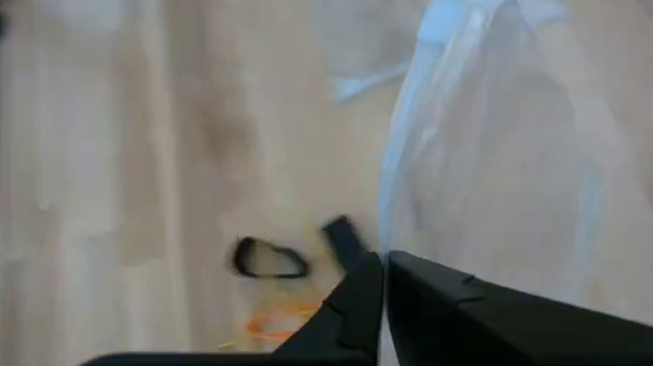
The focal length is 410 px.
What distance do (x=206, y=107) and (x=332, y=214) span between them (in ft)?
0.466

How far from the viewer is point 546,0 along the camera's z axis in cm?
26.5

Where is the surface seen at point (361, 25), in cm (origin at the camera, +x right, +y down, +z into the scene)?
(2.6, -11.7, 30.5)

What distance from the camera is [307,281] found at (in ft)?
0.874

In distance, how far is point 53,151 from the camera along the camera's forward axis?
0.374 m

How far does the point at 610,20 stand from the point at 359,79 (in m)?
0.163

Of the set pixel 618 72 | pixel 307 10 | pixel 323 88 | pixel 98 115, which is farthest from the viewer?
pixel 98 115

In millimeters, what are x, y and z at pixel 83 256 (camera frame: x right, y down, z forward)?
(-196, 60, 331)

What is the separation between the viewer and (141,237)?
0.318 metres

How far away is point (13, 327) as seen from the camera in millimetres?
335

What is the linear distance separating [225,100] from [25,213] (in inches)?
8.29

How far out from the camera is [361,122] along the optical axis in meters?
0.285

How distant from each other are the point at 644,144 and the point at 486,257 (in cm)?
11.1

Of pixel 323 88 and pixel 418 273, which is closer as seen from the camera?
pixel 418 273

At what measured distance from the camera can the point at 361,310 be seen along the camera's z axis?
7.0 cm

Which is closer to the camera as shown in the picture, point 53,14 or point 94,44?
point 94,44

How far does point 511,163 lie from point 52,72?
0.421 meters

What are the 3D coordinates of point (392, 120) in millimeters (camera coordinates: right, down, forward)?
(44, -41, 272)

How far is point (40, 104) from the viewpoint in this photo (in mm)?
396

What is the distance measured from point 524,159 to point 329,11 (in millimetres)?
183

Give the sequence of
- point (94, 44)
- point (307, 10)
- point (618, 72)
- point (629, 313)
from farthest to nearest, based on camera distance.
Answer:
1. point (94, 44)
2. point (307, 10)
3. point (618, 72)
4. point (629, 313)

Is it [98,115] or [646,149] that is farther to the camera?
[98,115]

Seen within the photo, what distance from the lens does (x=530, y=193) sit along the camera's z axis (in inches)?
9.30
